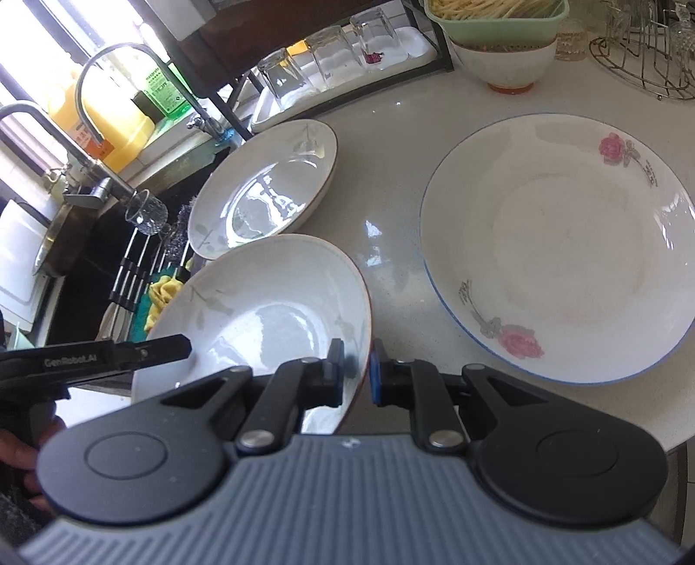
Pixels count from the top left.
Based on this photo, what's the distance between point x=188, y=285 and the matching leaf-print plate at x=265, y=187? Reply in plain English.
Straight line: 17.3 cm.

What's the range from the camera to point x=534, y=213? Reply in plain English.
Maybe 20.2 cm.

Compute the depth of the matching leaf-print plate at x=265, y=187 in camera coordinates. Reply in plain English.
It's about 35.0 cm away.

What depth does the camera see point x=188, y=285 at? Reply in plain English.
Somewhere near 21.5 cm.

hey which is further back, point x=354, y=127 or point x=451, y=32
Reply in plain English.
The more distant is point x=354, y=127.

How far back from the lens is point x=230, y=327? Reply in plain English.
About 21.0 cm.

How far off is point x=256, y=355 from point x=558, y=167? Reply in plain English.
Estimated: 26.0 cm.

What is the depth value of point x=256, y=355? Reply in plain English.
About 19.3 cm.

